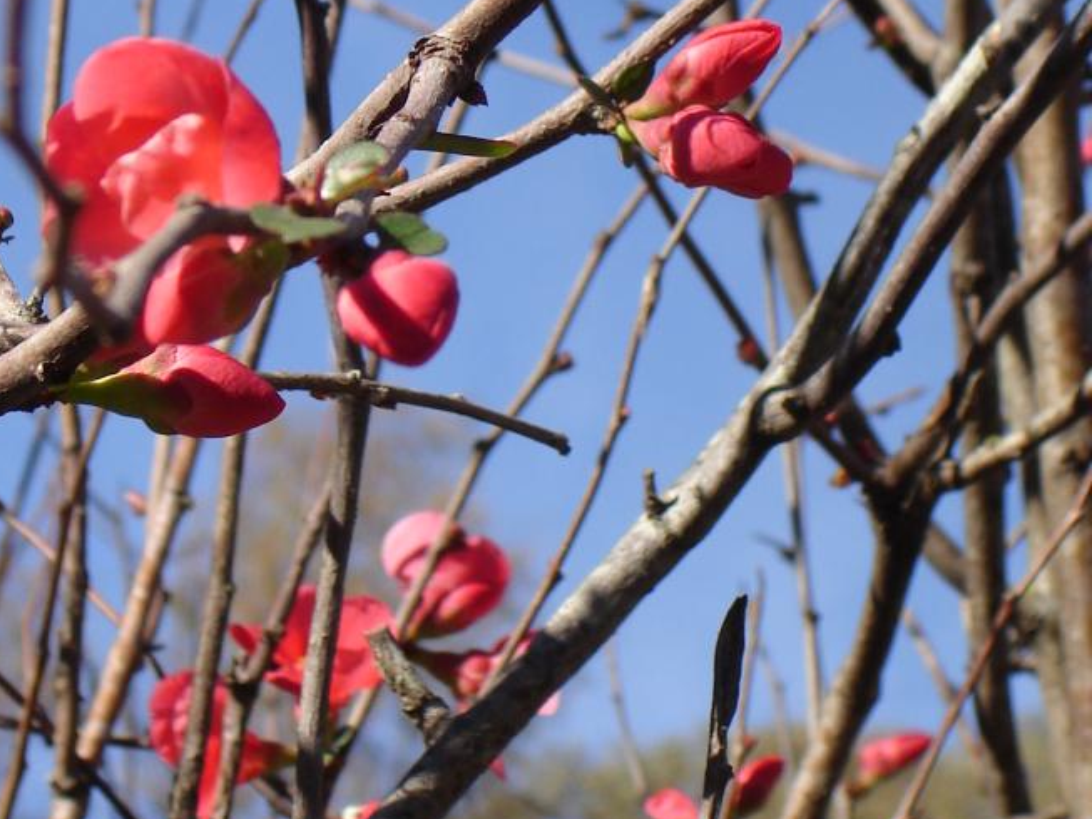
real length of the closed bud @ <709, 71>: 2.3 centimeters
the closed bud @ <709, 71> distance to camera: 34.0 centimeters
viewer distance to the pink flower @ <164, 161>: 29.0 centimeters
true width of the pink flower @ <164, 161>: 3.5 centimeters
